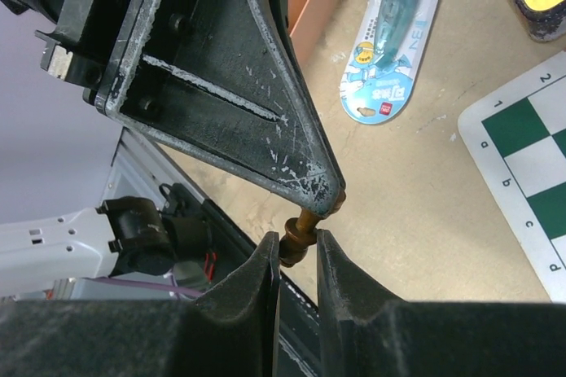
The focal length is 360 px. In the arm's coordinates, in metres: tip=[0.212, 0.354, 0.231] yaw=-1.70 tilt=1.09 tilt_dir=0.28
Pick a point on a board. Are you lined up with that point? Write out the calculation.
Board: at (551, 130)
Going straight down, the gripper lands at: (444, 227)
Gap right in the image ~ 0.085 m
Gap up in the image ~ 0.078 m
Image right, in the arm's axes = (cos(yaw), sin(yaw)) = (cos(-1.70), sin(-1.70)) = (-0.129, -0.992)
Image up, in the arm's axes = (-sin(yaw), cos(yaw)) = (0.992, -0.129)
Move = gap right * image right + gap up * image up = 0.085 * (-0.129, -0.992) + 0.078 * (0.992, -0.129) = (0.066, -0.094) m
New position = tip + move = (0.212, 0.354) + (0.066, -0.094) = (0.278, 0.260) m
Length of the move = sqrt(0.066**2 + (-0.094)**2) = 0.115 m
Lined up (within 0.02 m)? 0.115 >= 0.02, so no
